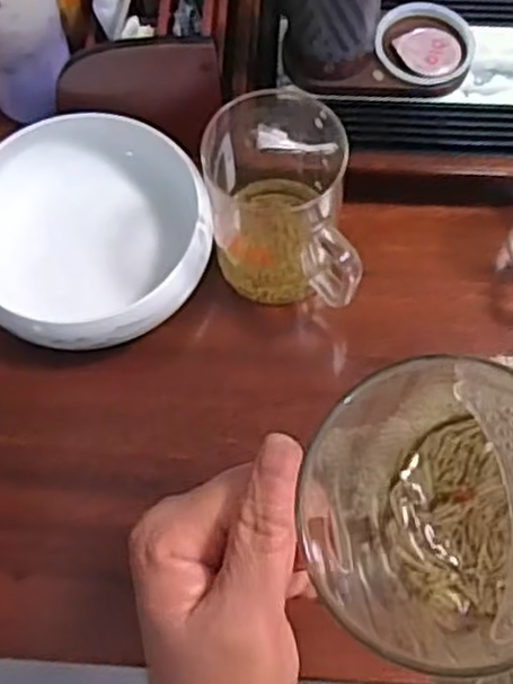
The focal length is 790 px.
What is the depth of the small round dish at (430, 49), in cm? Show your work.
Edge pixels: (373, 49), (475, 49)
True span ≈ 8.7 cm
Apparent span = 475 − 373 = 102 px
Depth = focal length × true span / apparent span = 790 × 8.7 / 102 = 67.4 cm
